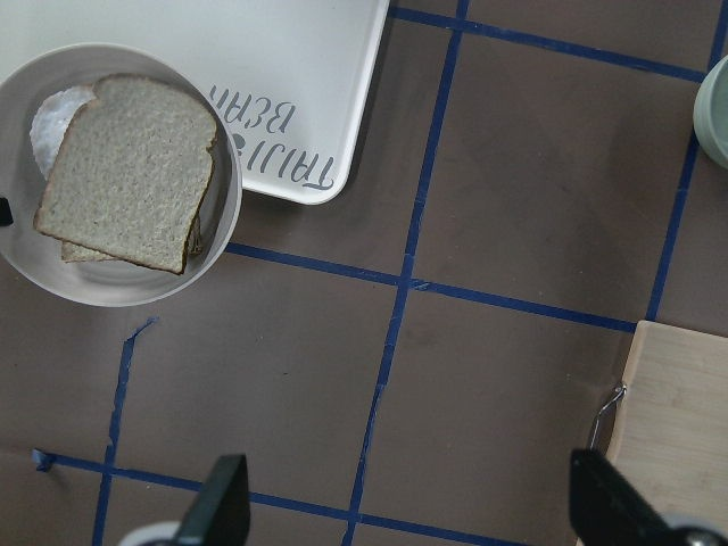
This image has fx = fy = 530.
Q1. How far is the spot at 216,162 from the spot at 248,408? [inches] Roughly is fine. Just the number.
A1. 10

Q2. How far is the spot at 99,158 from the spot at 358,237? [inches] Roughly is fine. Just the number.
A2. 9

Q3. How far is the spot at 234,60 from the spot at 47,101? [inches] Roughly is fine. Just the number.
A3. 6

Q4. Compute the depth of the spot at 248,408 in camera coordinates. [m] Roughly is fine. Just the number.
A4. 0.51

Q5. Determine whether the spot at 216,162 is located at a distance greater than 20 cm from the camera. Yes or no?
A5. yes

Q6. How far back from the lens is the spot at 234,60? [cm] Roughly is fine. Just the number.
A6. 47

